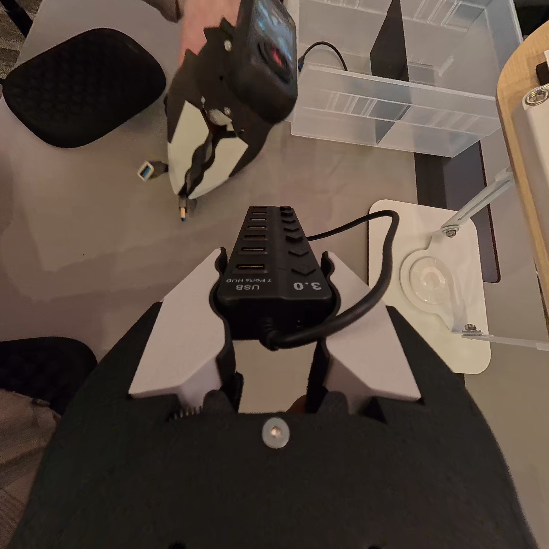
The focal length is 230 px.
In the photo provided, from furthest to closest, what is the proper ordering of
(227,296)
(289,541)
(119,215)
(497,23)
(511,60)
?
1. (497,23)
2. (119,215)
3. (511,60)
4. (227,296)
5. (289,541)

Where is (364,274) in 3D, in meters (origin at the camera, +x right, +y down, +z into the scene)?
(0.120, 0.001, 0.307)

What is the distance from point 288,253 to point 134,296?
222mm

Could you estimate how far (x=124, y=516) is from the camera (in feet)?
0.127

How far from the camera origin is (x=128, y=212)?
0.284m

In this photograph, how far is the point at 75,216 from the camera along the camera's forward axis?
27.5 centimetres

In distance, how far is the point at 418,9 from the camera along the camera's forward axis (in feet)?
1.115

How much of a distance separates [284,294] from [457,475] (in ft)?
0.207

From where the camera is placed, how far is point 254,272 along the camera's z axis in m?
0.103

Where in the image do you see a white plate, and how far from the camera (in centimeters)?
(463, 350), 29.6 centimeters

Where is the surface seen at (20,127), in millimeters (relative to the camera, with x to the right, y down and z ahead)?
(-320, -185, 289)

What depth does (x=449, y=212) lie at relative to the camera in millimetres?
340

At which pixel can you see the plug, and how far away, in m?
[183, 208], 0.265 m

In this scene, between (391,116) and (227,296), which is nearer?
(227,296)

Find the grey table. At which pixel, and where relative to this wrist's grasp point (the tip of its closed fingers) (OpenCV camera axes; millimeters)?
[89,237], offset (-219, -28, 119)

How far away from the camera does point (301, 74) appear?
245mm

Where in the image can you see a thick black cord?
(387, 268)

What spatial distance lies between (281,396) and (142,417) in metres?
0.233

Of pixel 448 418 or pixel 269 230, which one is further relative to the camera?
pixel 269 230

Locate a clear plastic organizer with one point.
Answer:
(386,98)

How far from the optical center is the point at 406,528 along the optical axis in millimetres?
38

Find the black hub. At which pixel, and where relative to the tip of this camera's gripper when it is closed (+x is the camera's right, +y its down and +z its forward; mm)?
(267, 261), offset (-4, 8, -39)

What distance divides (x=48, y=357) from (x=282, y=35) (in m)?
0.337
